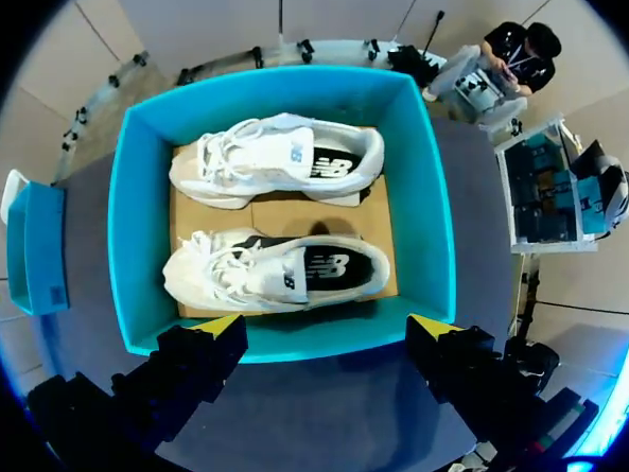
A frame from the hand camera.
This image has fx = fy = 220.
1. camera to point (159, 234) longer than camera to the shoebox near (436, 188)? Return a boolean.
true
